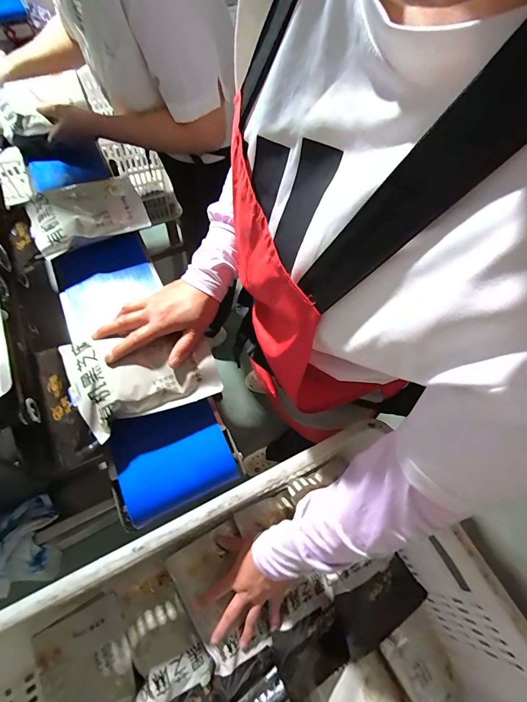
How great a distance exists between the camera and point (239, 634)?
46.6 cm

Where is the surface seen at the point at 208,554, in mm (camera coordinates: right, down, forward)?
(-84, 313, 503)

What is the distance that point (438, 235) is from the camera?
6.14 inches

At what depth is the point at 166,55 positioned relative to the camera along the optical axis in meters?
0.50

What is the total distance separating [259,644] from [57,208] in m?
0.72

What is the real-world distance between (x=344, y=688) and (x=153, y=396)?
50.5cm

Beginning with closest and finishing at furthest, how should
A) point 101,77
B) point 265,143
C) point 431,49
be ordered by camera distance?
1. point 431,49
2. point 265,143
3. point 101,77

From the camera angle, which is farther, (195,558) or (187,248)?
(187,248)

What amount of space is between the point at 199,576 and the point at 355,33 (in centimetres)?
60.2

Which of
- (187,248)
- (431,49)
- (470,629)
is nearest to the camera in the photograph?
(431,49)

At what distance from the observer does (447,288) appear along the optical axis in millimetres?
154

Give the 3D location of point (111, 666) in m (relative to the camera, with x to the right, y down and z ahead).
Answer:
(-0.209, 0.436, 0.453)

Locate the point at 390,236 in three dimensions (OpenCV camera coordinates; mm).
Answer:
(66, -59, 170)

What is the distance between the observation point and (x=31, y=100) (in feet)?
2.08

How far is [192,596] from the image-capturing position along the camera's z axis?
47.6 centimetres

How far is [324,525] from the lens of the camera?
35.7 centimetres

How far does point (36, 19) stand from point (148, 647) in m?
2.12

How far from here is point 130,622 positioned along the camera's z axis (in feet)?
1.55

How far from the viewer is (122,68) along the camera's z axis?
55.3 centimetres

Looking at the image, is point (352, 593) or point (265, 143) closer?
point (265, 143)

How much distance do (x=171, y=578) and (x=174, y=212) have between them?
1.10 meters

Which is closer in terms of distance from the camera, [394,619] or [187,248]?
[394,619]

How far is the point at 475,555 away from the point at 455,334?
0.40 m
